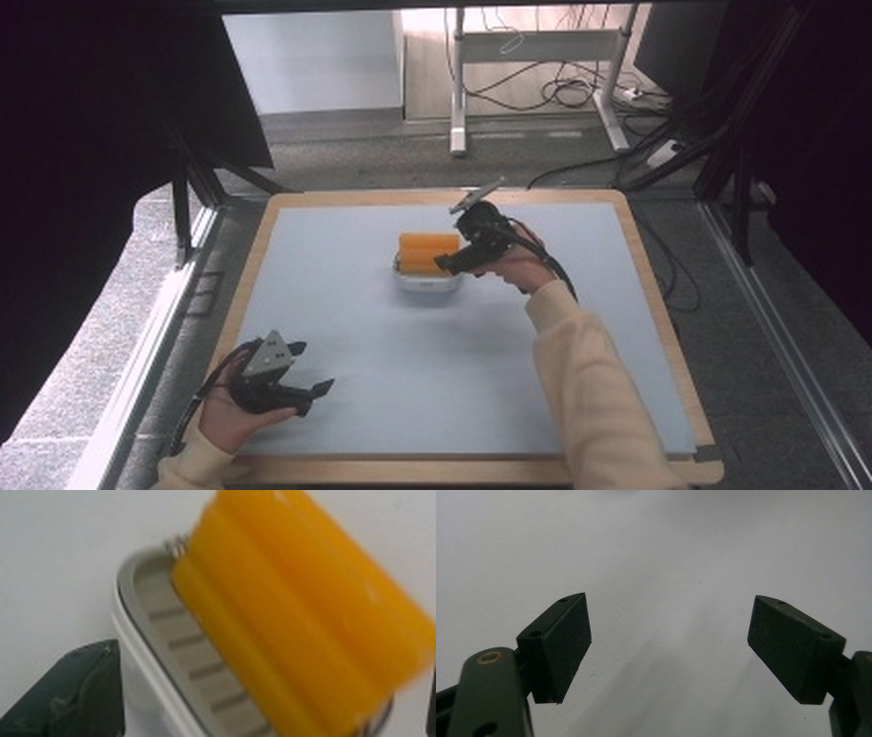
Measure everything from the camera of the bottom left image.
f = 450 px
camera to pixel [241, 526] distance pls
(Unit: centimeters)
18.7 centimeters, roughly.
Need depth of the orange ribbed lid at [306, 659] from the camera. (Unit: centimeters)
Somewhere near 16.9 centimeters.
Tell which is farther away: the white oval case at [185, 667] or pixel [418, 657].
Looks like the white oval case at [185, 667].
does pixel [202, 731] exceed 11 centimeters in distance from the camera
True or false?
true
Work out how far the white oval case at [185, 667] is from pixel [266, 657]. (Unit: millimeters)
Roughly 34 millimeters.
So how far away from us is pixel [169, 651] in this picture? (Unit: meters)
I'd say 0.193 meters.
